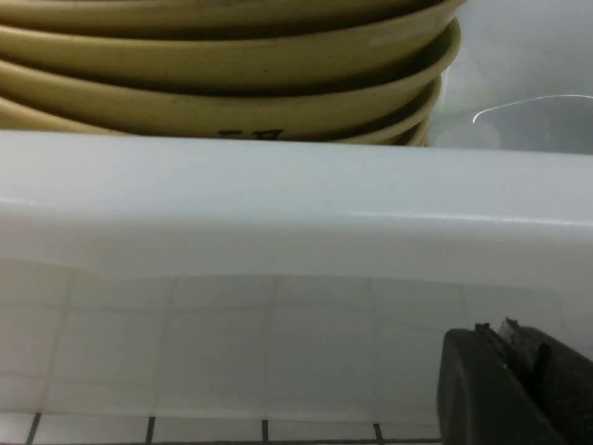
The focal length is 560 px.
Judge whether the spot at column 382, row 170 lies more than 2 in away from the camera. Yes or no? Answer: yes
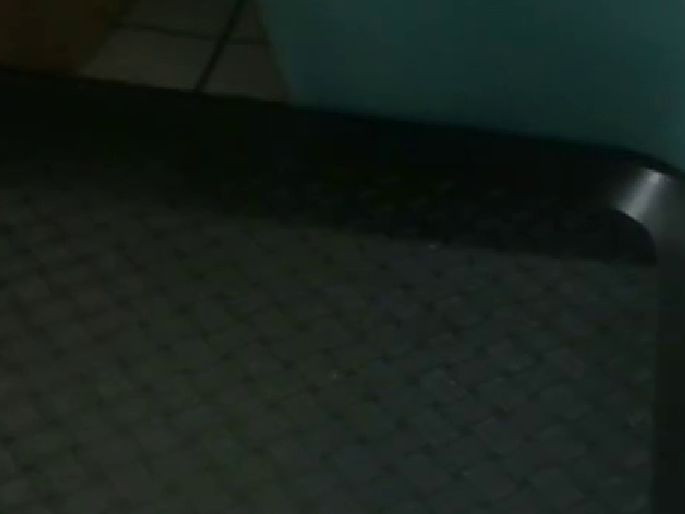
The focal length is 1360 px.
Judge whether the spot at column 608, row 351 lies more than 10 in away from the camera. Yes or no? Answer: yes
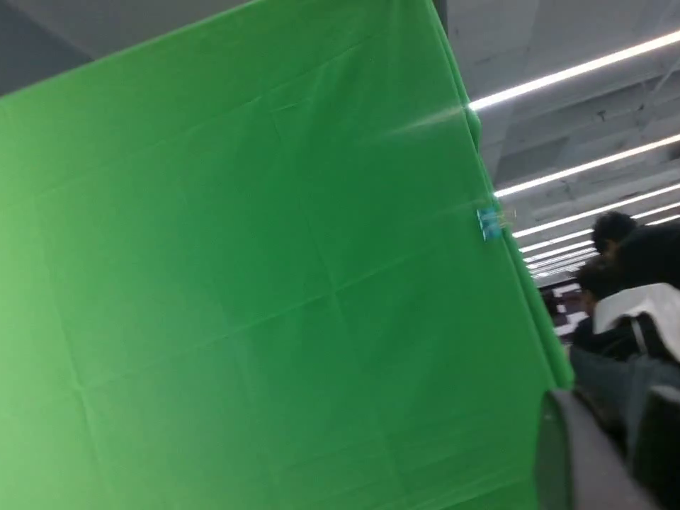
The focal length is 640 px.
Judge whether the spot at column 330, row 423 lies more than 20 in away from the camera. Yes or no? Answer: yes
